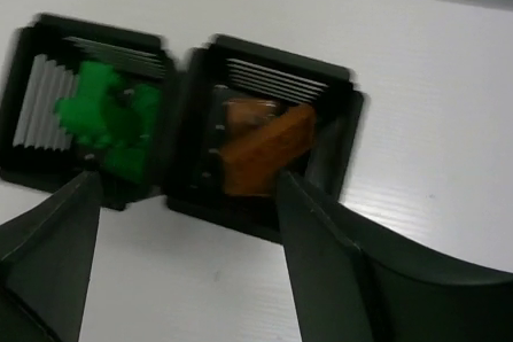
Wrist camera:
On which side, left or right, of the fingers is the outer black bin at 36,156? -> left
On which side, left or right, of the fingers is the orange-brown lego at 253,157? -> right
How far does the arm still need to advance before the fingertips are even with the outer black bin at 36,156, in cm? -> It's 7.0 cm.
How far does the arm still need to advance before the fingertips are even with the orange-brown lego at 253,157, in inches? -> 2.9 in in the pointing direction.
